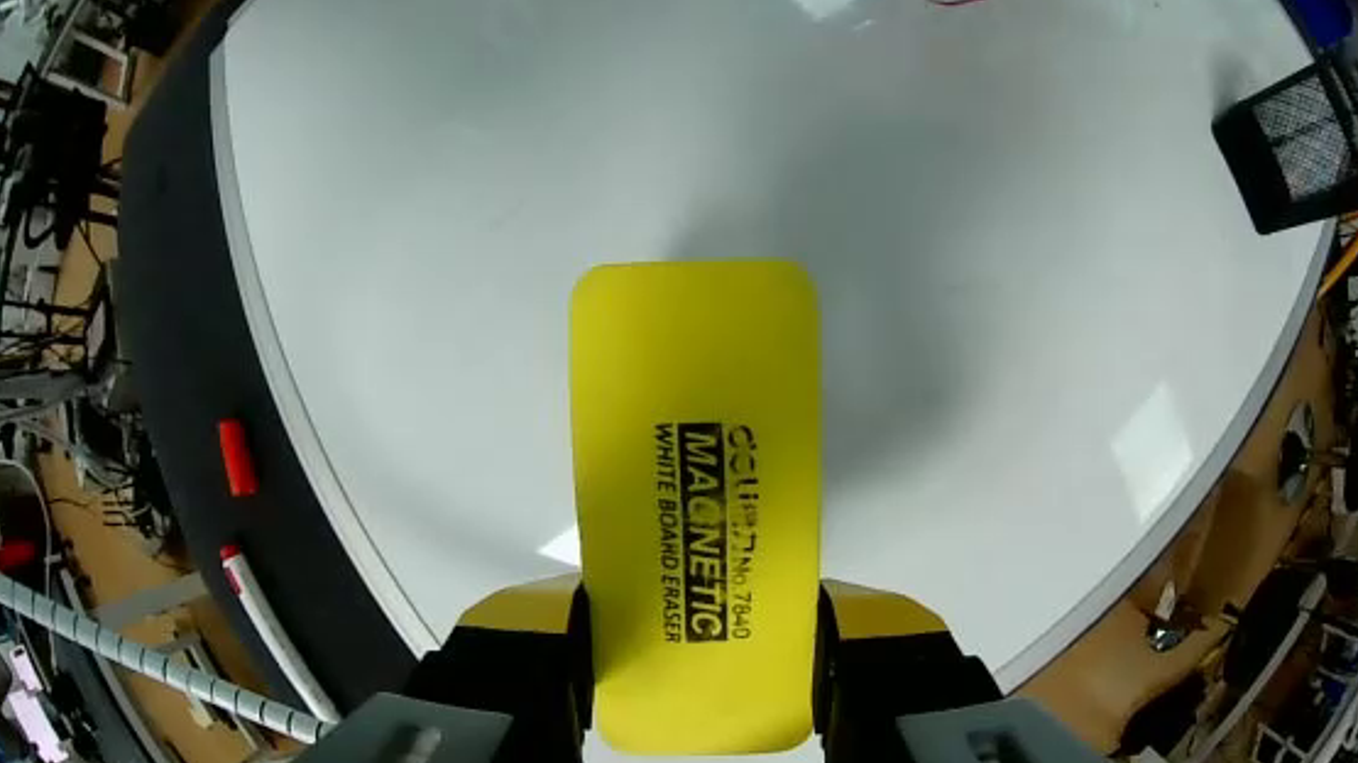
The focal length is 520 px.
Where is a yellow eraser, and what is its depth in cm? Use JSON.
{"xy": [693, 355], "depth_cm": 9.1}
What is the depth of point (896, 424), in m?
0.165
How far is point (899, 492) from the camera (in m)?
0.165
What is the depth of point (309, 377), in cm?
17.7
